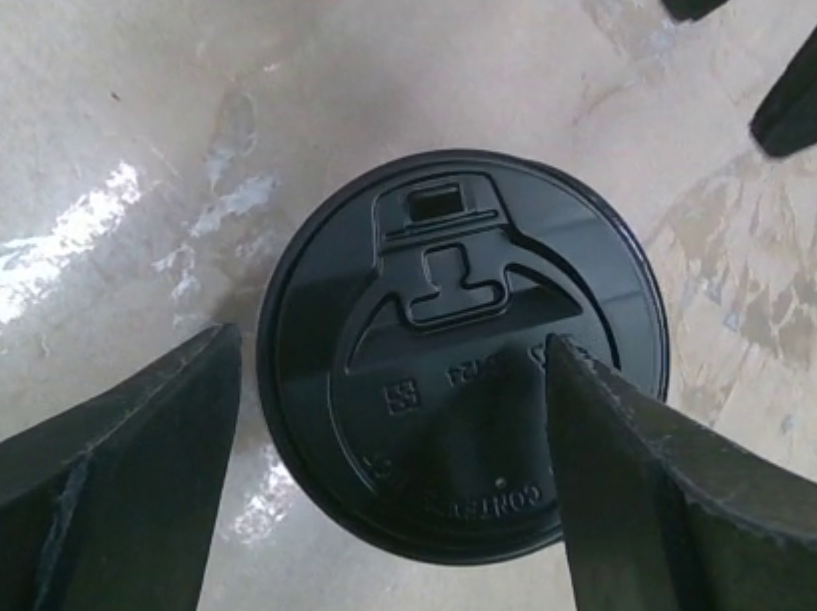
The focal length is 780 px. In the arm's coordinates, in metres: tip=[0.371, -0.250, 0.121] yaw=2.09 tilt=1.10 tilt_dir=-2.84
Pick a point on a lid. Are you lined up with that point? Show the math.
Lid: pixel (470, 402)
Where the gripper would land if it went straight down: (371, 348)
Gap right in the picture ≈ 0.020 m
Gap up in the picture ≈ -0.010 m
Picture right, in the arm's axes = (cos(yaw), sin(yaw)) = (cos(2.09), sin(2.09)) = (-0.496, 0.868)
Picture up, in the arm's axes = (-sin(yaw), cos(yaw)) = (-0.868, -0.496)
Move = gap right × picture right + gap up × picture up = 0.020 × (-0.496, 0.868) + (-0.010) × (-0.868, -0.496) = (-0.001, 0.022) m
Target = tip + move = (0.371, -0.250) + (-0.001, 0.022) = (0.370, -0.228) m
Length of the move = √((-0.001)² + 0.022²) = 0.022 m
Lined up (within 0.02 m)? 0.022 ≥ 0.02, so no
